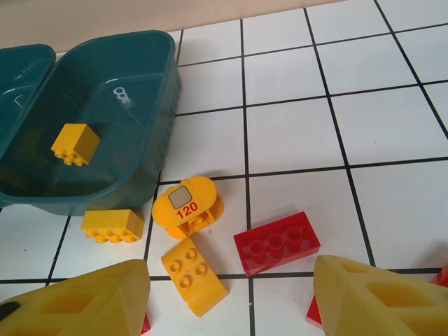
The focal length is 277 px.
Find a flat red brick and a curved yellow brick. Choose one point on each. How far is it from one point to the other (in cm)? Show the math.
Flat red brick: pixel (277, 241), depth ≈ 22.5 cm
Curved yellow brick: pixel (192, 273), depth ≈ 22.8 cm
Difference in the image plane ≈ 7.4 cm
Depth difference = 22.8 − 22.5 = 0.3 cm
Total distance = √(difference in the image plane² + depth difference²) = √(7.4² + 0.3²) = 7.4 cm
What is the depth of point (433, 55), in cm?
32.8
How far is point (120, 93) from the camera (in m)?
0.40
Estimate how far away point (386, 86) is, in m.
0.32
